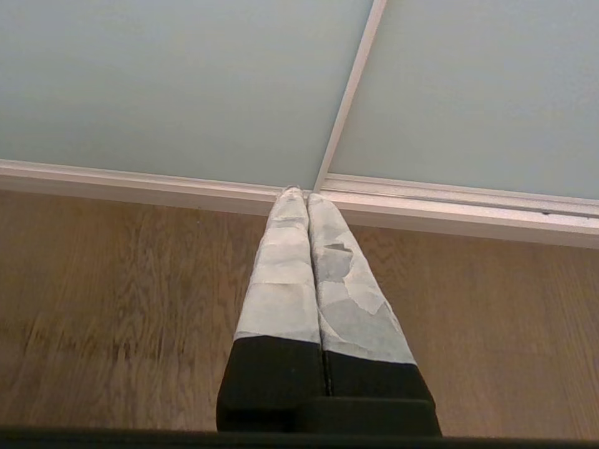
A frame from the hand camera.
Relative to the camera, point (583, 207) sits at a depth of 84.5 cm.
From the lens, point (551, 250) is about 88.4 cm away.
In the comparison between point (451, 196) and point (80, 103), the closer to the camera is point (80, 103).
The camera sees point (527, 408) at a depth of 73.1 cm.
